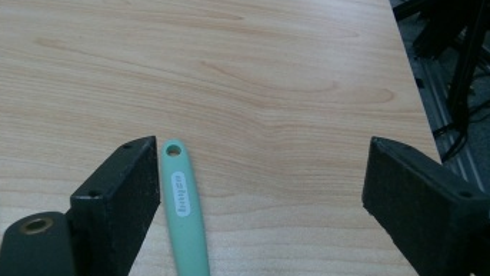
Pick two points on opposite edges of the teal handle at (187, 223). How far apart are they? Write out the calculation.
True size ≈ 1.6 cm
Opposite edges: (169, 227), (201, 221)
Size in pixels = √((201 - 169)² + (227 - 221)²) = 33 px
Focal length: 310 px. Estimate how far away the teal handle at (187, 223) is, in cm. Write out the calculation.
Distance from the camera = focal length × true size / size in pixels = 310 × 1.6 / 33 = 15.0 cm
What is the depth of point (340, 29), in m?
0.260
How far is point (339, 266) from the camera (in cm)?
15.3
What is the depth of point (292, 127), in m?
0.197
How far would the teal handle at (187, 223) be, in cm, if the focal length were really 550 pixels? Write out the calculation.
Distance from the camera = focal length × true size / size in pixels = 550 × 1.6 / 33 = 26.7 cm
